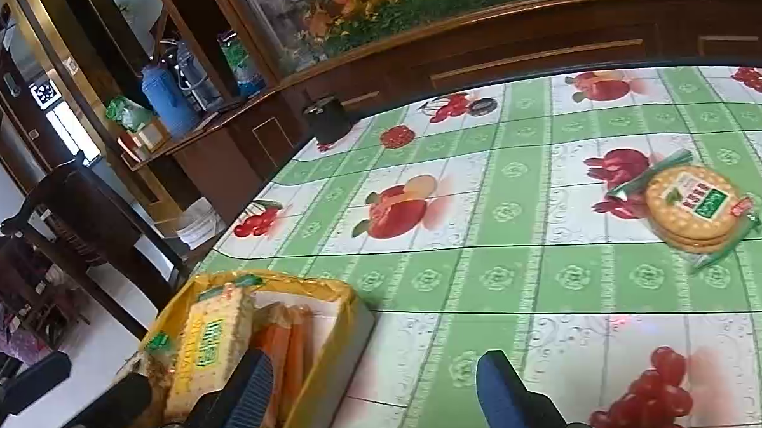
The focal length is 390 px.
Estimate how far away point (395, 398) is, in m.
0.220
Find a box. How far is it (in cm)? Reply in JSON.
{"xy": [343, 319], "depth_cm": 23.7}
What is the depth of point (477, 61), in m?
1.035
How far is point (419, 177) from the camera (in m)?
0.386
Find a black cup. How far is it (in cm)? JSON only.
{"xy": [327, 119], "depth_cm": 54.0}
